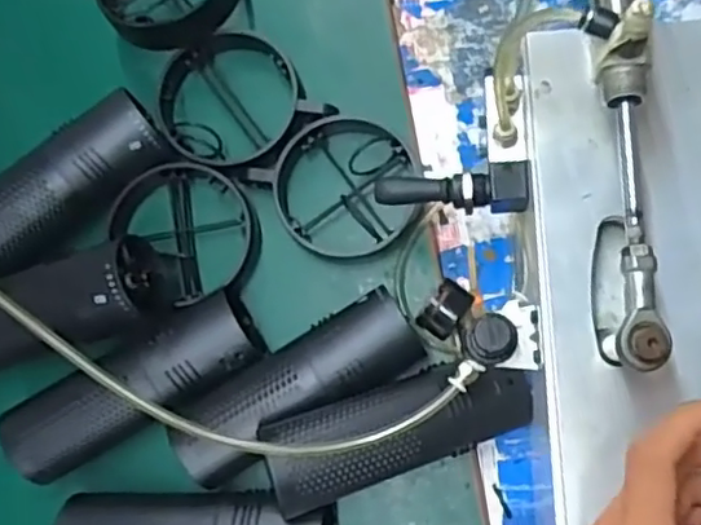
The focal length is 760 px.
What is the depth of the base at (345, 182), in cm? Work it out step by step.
Opposite edges: (277, 206), (417, 206)
Physical size ≈ 9.7 cm
Size in pixels = 417 − 277 = 140 px
Depth = focal length × physical size / size in pixels = 760 × 9.7 / 140 = 52.7 cm
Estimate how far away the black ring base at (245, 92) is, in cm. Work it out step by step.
Opposite edges: (170, 145), (288, 57)
Physical size ≈ 10.4 cm
Size in pixels = √((288 − 170)² + (145 − 57)²) = 147 px
Depth = focal length × physical size / size in pixels = 760 × 10.4 / 147 = 53.8 cm
